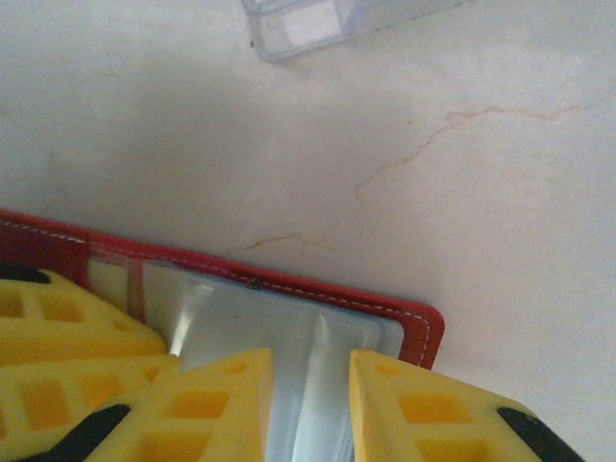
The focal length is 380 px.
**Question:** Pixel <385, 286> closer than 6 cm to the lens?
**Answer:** Nope.

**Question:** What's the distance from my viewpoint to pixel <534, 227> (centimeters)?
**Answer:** 9.5

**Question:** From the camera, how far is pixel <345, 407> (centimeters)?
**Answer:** 10.1

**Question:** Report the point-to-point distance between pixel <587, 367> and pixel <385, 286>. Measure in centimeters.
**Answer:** 5.9

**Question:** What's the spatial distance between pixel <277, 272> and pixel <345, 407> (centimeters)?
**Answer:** 4.0

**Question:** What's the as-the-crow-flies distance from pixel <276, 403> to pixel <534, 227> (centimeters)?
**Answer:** 8.3

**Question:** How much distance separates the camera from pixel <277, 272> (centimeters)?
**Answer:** 10.5

